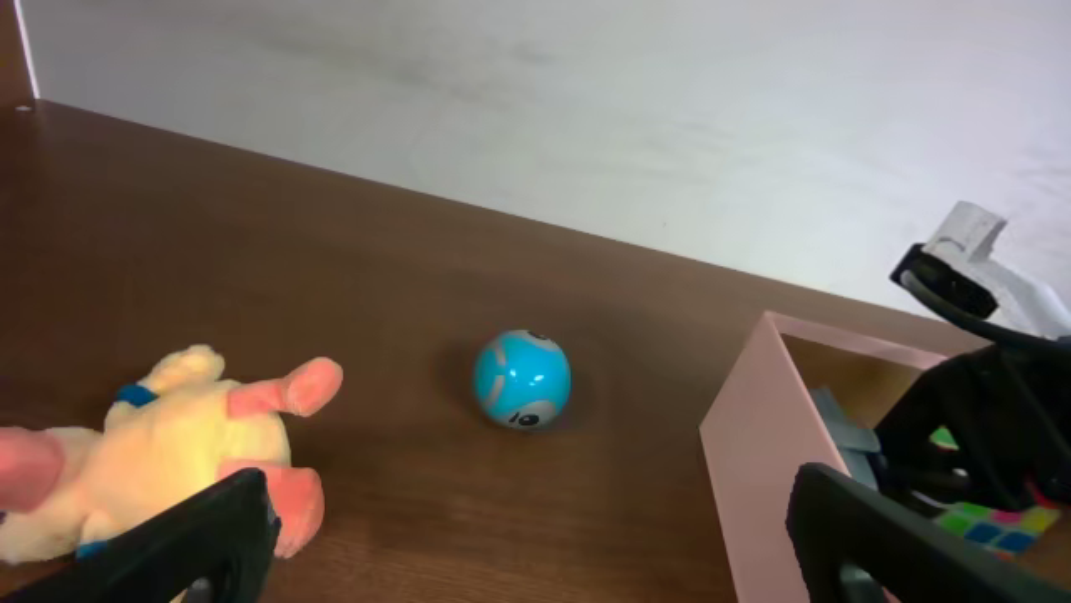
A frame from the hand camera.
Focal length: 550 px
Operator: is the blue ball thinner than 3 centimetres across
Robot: No
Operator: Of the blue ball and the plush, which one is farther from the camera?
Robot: The blue ball
